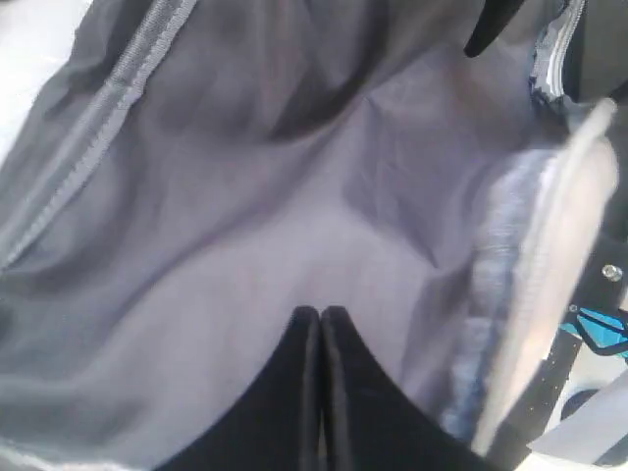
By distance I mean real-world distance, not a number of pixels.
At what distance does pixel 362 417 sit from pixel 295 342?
0.027 meters

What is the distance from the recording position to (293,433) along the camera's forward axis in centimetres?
6.8

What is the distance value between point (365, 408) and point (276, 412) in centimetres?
1.4

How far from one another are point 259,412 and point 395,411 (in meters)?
0.021

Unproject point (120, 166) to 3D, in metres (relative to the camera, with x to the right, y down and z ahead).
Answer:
(-0.076, -0.019, 0.192)

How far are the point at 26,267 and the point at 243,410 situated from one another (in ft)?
0.444

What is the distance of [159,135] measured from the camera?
0.202m

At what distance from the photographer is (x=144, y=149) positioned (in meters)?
0.199

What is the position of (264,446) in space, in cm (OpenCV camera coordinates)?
(-0.6, 3.1, 6.4)

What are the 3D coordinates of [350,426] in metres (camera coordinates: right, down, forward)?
(0.005, 0.030, 0.069)

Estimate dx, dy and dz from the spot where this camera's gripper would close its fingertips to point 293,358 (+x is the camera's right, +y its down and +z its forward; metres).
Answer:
(-0.005, -0.005, -0.029)

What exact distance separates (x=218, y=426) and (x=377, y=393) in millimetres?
25

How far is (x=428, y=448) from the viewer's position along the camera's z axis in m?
0.063

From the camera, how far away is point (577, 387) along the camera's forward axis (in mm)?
484

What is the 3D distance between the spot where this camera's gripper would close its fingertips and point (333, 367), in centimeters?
3.2

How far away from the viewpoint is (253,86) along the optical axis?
8.48 inches

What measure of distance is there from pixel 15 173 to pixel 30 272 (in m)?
0.035

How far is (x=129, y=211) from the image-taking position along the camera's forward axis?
19.5cm

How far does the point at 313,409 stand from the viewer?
79 mm

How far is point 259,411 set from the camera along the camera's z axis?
0.074 meters
